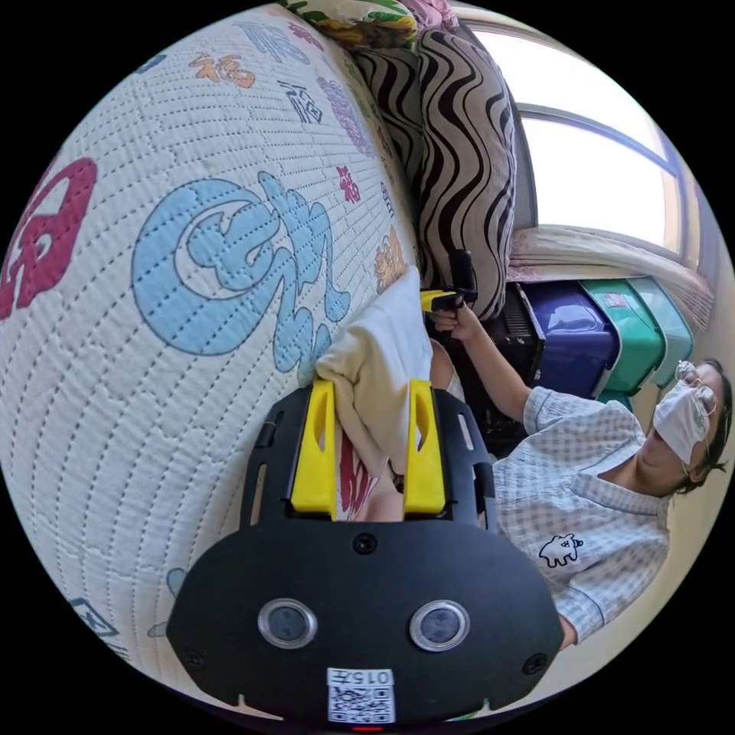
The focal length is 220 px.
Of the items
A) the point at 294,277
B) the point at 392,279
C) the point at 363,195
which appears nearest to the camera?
the point at 294,277

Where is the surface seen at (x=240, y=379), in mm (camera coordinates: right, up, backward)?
(-79, -3, -115)

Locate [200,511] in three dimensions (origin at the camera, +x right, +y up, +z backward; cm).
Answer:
(-9.7, -7.8, -8.3)

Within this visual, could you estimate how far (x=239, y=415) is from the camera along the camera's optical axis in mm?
114

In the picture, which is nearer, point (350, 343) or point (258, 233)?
point (258, 233)

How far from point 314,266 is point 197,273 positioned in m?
0.108

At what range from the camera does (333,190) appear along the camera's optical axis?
0.192m

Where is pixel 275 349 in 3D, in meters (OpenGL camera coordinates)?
(-0.067, 0.018, -0.140)

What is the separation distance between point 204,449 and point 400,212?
616 mm

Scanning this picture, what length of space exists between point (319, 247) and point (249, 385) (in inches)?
5.55

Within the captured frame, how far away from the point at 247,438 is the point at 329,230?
20.5 cm

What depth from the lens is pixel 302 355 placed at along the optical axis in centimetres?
16.9

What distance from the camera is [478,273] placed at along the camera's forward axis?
2.104ft

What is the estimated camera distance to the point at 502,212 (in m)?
0.499

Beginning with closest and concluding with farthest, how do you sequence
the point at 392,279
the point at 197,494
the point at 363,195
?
the point at 197,494, the point at 363,195, the point at 392,279

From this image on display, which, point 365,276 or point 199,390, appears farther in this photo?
point 365,276

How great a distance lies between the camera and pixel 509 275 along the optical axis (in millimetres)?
886

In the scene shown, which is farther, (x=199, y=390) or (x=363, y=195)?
(x=363, y=195)

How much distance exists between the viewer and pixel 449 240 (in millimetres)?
564

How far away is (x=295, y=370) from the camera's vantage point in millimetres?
163

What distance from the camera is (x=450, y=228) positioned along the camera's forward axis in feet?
1.763

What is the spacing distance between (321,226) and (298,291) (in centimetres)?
8.3

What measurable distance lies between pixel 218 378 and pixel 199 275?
0.058 metres
